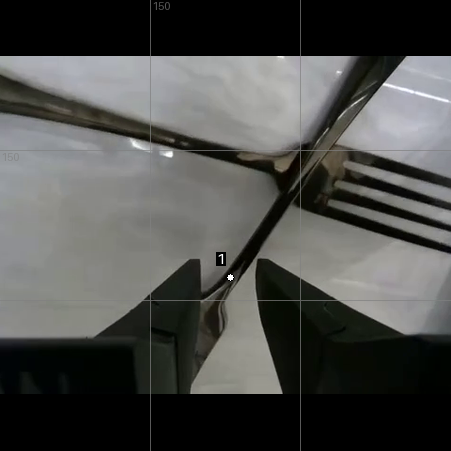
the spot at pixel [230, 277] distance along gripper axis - 9 millimeters.
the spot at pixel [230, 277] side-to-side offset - 2 millimeters left.
